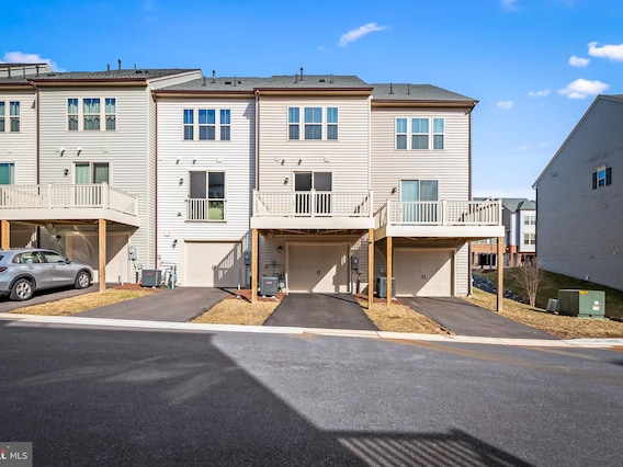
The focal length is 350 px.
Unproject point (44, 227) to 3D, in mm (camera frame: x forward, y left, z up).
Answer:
(16125, 12347, 277)

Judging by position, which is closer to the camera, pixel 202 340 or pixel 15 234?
pixel 202 340

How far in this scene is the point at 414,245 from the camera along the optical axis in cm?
1641

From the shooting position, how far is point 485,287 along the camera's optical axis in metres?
25.3

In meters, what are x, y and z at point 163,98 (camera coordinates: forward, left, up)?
(16.35, 6.89, 6.32)

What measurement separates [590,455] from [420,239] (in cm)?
1228

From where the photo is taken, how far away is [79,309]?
10.5 meters

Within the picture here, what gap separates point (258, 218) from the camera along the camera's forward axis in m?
12.7

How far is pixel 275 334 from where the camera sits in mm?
8567

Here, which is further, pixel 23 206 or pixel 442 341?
pixel 23 206

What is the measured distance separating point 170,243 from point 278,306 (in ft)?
22.8

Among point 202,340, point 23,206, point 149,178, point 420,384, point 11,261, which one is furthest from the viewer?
point 149,178

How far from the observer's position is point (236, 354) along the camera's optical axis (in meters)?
6.58

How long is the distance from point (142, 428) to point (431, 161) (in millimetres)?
15809

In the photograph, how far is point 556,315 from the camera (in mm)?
13344

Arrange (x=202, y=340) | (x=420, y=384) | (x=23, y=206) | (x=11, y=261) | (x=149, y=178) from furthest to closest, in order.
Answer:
(x=149, y=178)
(x=23, y=206)
(x=11, y=261)
(x=202, y=340)
(x=420, y=384)

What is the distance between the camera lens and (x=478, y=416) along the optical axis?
4284 mm

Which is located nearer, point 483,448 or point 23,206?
point 483,448

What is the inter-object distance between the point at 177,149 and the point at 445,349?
14193 millimetres

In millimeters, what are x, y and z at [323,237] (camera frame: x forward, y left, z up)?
(15781, -511, -174)

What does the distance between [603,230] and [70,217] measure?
2715 cm

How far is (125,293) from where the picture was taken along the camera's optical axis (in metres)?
13.4

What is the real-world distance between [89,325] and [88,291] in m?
5.47
